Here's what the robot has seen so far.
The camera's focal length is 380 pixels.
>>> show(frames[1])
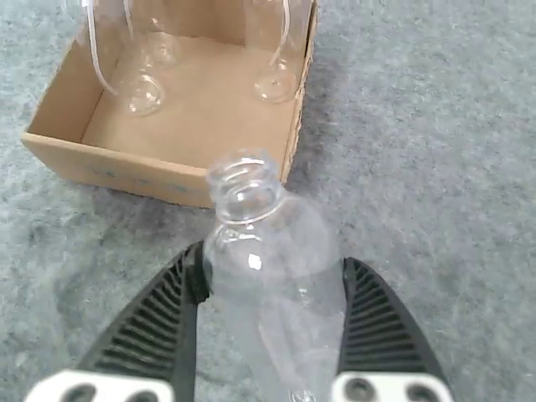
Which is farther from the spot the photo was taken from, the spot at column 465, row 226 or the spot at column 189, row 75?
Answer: spot at column 189, row 75
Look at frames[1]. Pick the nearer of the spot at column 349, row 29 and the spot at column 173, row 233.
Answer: spot at column 173, row 233
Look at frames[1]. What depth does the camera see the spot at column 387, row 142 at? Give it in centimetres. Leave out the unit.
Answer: 30.0
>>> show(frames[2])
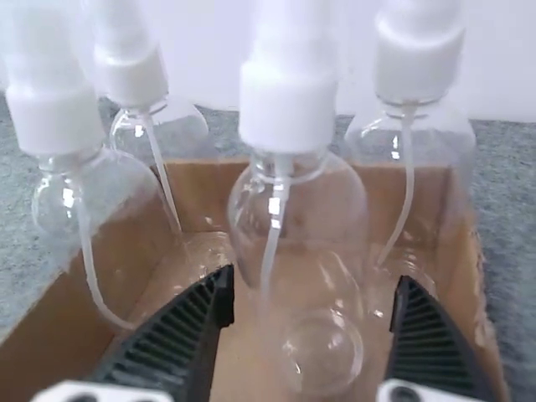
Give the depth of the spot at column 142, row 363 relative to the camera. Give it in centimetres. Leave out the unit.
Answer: 7.8
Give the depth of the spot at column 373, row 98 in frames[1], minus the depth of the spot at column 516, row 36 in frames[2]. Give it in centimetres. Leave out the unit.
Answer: 6.6
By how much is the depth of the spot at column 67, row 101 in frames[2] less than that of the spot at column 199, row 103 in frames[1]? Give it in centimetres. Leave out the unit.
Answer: 20.3
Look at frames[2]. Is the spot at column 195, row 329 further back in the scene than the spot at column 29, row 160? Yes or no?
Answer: no
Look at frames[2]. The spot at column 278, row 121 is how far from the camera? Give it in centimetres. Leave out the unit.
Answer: 8.7
